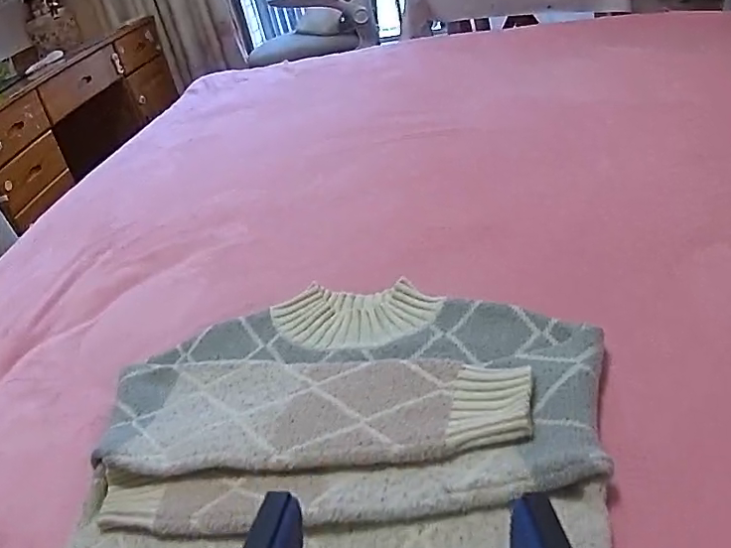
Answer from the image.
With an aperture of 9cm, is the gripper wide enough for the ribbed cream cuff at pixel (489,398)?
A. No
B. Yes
B. Yes

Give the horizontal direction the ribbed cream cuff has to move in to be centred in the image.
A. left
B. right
A. left

